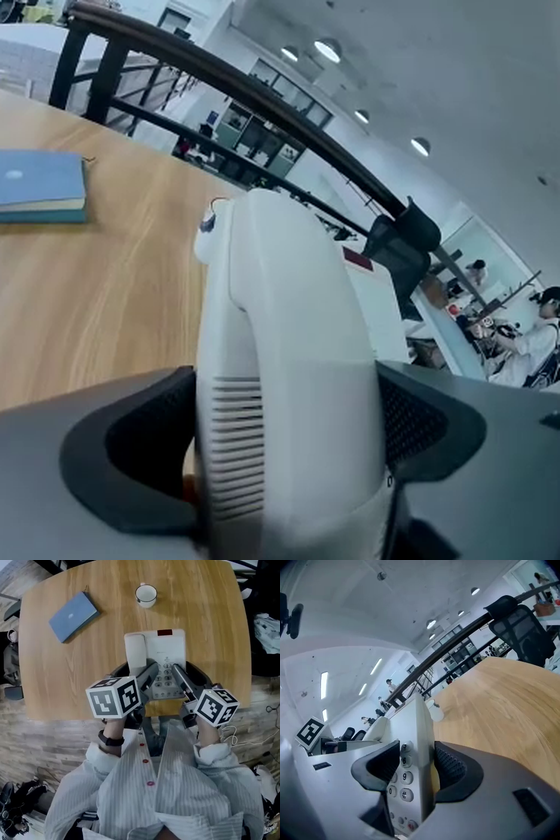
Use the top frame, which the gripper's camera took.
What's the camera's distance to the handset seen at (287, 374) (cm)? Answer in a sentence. Looking through the camera, the handset seen at (287, 374) is about 7.9 cm away.
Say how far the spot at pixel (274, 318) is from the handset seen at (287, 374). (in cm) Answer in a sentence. The distance from the spot at pixel (274, 318) to the handset seen at (287, 374) is 2.2 cm.
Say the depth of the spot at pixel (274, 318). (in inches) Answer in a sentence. From the lens, the spot at pixel (274, 318) is about 3.4 in away.
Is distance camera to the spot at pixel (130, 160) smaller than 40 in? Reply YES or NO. YES
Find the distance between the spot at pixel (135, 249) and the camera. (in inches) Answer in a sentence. Seen from the camera, the spot at pixel (135, 249) lies at a depth of 11.3 in.
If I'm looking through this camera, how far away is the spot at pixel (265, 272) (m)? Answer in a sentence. The range from the camera to the spot at pixel (265, 272) is 0.094 m.
